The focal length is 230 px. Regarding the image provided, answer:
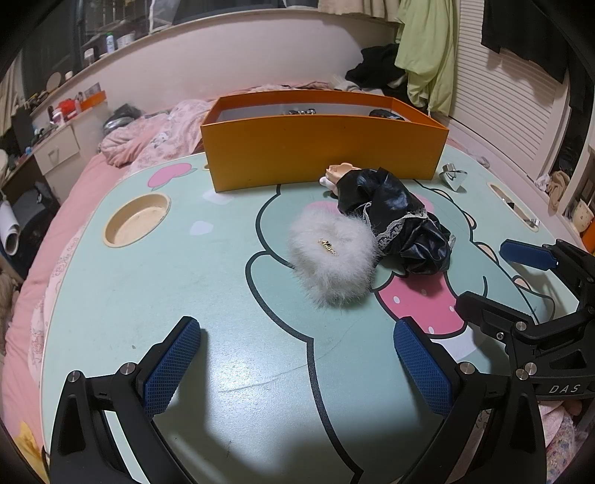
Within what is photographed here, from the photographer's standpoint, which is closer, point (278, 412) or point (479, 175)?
point (278, 412)

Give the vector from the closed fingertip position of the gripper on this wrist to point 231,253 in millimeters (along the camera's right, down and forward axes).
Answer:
(-44, -35, 18)

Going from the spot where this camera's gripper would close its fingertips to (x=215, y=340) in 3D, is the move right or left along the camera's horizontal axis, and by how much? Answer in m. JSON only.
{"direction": "left", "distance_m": 0.043}

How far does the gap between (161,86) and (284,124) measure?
4.404 feet

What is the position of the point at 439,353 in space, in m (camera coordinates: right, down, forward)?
(0.053, 0.037, 0.069)

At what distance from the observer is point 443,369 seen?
0.06 metres

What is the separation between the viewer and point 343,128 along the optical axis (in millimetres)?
164

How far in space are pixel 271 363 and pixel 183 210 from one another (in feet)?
0.49

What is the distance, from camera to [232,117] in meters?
0.24

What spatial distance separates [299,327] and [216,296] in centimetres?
5.1

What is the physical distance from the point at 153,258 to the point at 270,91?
228mm

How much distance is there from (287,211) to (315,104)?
172mm

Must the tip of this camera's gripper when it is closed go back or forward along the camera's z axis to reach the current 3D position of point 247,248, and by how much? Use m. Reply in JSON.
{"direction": "forward", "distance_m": 0.020}

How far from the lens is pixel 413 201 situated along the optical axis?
120mm

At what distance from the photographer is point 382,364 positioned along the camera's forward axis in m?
0.10

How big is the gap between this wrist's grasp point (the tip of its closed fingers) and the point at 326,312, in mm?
18

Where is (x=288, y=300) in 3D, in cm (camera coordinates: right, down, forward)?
(-0.6, 2.6, 12.6)

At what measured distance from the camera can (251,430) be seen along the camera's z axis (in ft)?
0.26

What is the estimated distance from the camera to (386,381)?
94 millimetres

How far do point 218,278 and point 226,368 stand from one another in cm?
5.6

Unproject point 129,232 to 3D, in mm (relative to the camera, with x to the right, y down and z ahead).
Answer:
(-158, -21, 172)

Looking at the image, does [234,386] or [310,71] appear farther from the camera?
[310,71]

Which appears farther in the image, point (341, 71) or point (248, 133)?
point (341, 71)

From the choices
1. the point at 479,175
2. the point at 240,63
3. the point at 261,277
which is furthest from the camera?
the point at 240,63

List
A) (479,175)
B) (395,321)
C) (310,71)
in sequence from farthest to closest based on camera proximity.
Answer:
1. (310,71)
2. (479,175)
3. (395,321)

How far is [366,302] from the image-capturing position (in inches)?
4.88

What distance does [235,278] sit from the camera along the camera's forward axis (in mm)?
135
